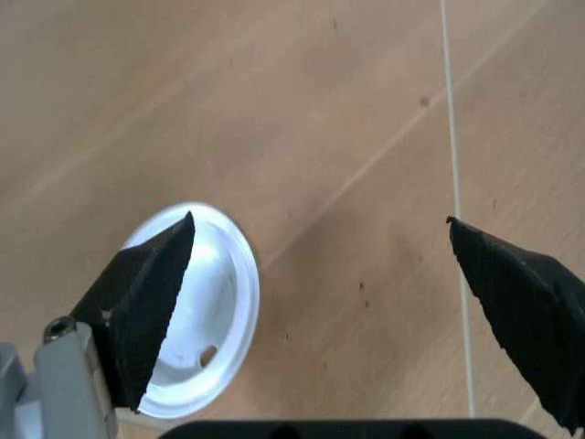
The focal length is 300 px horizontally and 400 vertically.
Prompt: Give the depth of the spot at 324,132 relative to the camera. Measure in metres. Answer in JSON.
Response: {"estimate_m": 0.233}

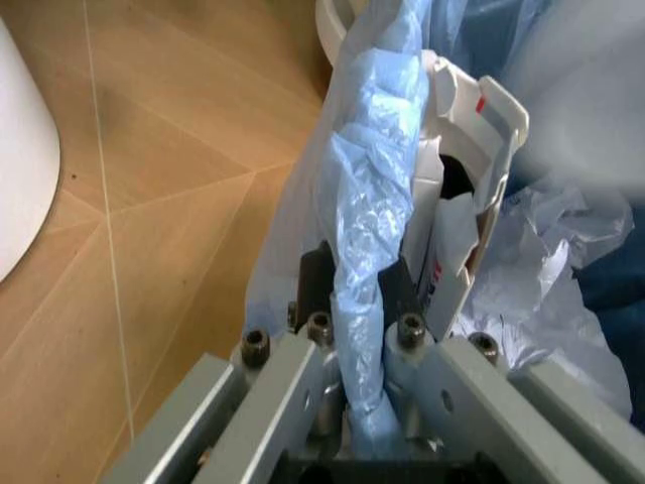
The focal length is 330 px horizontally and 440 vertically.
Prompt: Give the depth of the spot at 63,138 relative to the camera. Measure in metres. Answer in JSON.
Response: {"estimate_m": 0.460}

